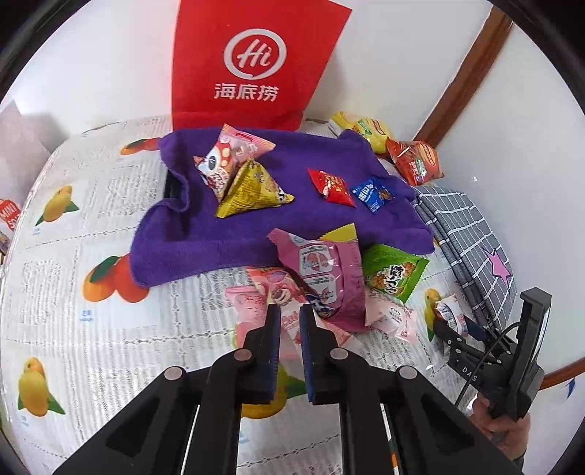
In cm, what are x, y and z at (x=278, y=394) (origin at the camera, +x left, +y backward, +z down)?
(0.9, -15.9, 11.6)

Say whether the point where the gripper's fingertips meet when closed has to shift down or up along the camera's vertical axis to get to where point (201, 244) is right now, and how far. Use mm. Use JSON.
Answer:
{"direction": "up", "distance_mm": 43}

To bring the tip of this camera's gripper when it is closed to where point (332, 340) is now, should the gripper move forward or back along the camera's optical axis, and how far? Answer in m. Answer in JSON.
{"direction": "back", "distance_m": 0.042}

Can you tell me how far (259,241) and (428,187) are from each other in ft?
1.276

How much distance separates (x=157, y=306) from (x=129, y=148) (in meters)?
0.281

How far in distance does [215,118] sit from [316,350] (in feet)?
1.169

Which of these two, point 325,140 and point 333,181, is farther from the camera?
point 325,140

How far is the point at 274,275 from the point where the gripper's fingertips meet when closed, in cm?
5.2

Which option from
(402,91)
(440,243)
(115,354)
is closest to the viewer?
(115,354)

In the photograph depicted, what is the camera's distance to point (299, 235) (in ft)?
0.825

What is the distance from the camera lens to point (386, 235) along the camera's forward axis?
0.247 meters

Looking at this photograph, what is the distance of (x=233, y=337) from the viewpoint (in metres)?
0.179

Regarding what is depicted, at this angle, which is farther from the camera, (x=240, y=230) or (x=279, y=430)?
(x=240, y=230)

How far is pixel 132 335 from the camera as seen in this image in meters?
0.150

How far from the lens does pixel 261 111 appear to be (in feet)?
1.021

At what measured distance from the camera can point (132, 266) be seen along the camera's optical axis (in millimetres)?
165

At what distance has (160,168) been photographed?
0.258 m

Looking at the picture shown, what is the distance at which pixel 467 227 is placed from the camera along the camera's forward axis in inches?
14.60

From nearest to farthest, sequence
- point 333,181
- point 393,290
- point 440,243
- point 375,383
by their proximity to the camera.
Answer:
point 375,383 → point 393,290 → point 333,181 → point 440,243

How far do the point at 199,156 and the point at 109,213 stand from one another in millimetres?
146

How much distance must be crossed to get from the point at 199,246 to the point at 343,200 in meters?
0.200

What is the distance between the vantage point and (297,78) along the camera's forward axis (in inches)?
10.50

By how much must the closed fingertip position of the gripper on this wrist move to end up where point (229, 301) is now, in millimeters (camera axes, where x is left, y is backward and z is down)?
(54, -65, 9)

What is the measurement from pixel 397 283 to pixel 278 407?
17.2 centimetres

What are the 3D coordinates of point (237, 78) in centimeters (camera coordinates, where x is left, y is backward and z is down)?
(7.3, -24.2, -25.1)

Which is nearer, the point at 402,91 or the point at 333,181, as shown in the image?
the point at 333,181

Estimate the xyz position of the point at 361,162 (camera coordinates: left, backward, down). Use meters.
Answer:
(-0.130, -0.366, -0.164)
